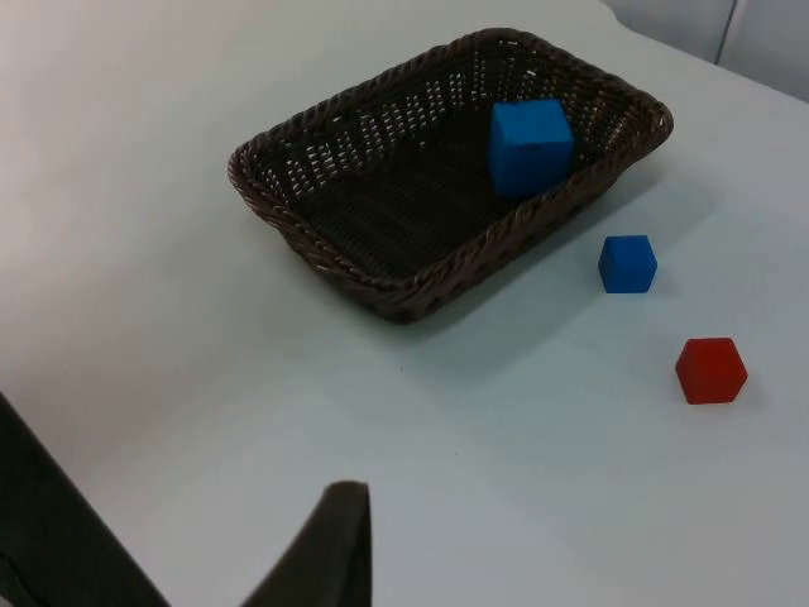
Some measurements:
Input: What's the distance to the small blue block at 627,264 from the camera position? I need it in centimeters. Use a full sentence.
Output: The small blue block at 627,264 appears at a camera distance of 52.2 cm.
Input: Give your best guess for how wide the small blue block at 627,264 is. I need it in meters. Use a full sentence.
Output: The estimated width of the small blue block at 627,264 is 0.039 m.
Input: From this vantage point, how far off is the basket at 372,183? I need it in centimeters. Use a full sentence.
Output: From the lens, the basket at 372,183 is about 60.4 cm away.
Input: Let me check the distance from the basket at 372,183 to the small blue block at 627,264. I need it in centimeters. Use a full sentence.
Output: Measured in 3D, the distance from the basket at 372,183 to the small blue block at 627,264 is 20.6 cm.
